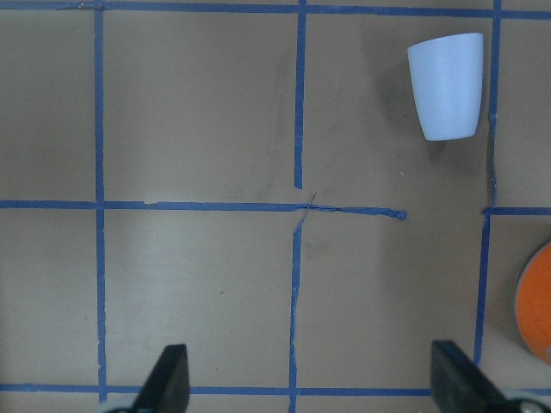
Q: How long does the cup at x=446, y=64 measure from end to end, in centimeters? Just the number.
A: 10.7
